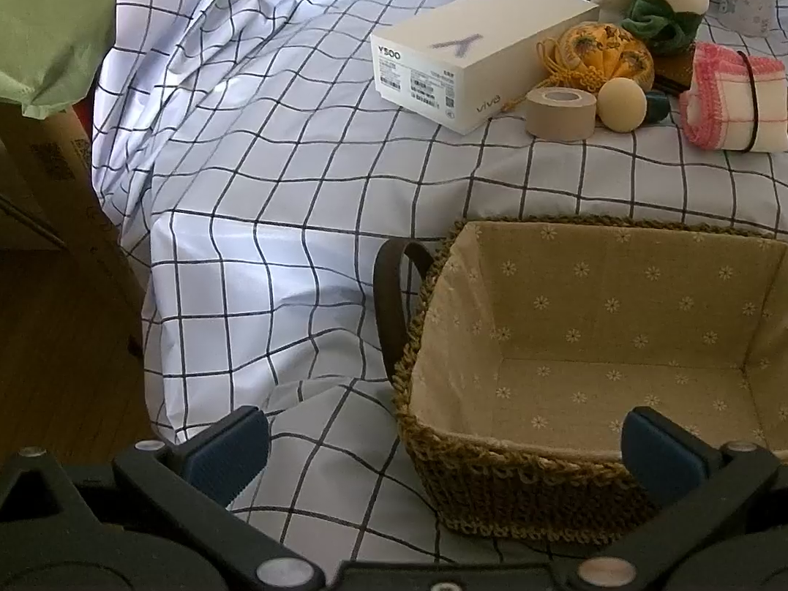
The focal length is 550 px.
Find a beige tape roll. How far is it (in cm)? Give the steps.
Pixel: (554, 113)
Opposite edges: (525, 112), (595, 116)
Size in pixels = √((595 - 525)² + (116 - 112)²) = 70 px
Physical size ≈ 4.6 cm
Distance from the camera = focal length · physical size / size in pixels = 550 · 4.6 / 70 = 36.1 cm
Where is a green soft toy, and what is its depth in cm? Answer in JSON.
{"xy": [669, 4], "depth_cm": 35.5}
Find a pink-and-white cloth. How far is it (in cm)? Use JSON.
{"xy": [718, 110], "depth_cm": 30.5}
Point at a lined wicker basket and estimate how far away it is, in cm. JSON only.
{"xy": [546, 327], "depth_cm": 34.6}
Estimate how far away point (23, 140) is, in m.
0.486
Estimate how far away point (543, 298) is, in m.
0.339
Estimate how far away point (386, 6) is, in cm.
51.8
